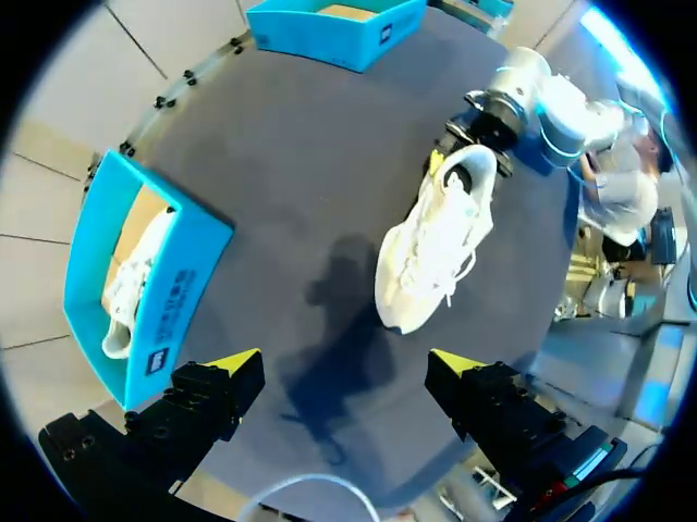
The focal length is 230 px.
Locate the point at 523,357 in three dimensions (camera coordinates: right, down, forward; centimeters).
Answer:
(36.8, 19.1, 34.9)

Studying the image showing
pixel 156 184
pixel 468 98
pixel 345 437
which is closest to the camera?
pixel 156 184

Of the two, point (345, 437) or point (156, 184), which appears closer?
point (156, 184)

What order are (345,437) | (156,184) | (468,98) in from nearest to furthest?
1. (156,184)
2. (468,98)
3. (345,437)

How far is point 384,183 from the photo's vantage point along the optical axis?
352mm

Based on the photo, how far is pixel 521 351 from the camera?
34.9cm

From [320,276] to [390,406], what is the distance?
25.3cm

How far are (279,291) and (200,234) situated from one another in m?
0.146

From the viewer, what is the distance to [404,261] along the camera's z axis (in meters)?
0.286

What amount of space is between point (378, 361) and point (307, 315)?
13.3 centimetres

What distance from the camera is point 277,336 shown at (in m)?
0.339

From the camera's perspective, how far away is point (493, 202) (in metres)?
0.358

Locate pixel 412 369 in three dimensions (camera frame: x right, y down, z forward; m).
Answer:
(0.108, 0.170, 0.343)

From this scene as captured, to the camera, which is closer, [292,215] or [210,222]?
[210,222]

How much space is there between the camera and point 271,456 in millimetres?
328

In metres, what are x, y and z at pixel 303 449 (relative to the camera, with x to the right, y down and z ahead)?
(-0.083, 0.351, 0.331)

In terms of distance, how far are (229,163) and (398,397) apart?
505 mm

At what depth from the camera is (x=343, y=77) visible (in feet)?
1.174

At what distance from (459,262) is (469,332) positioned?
0.171 meters

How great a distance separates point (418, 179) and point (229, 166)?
331mm

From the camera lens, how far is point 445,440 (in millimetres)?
339

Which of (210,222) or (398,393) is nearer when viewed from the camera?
(210,222)

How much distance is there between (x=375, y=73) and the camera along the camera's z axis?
36.1cm
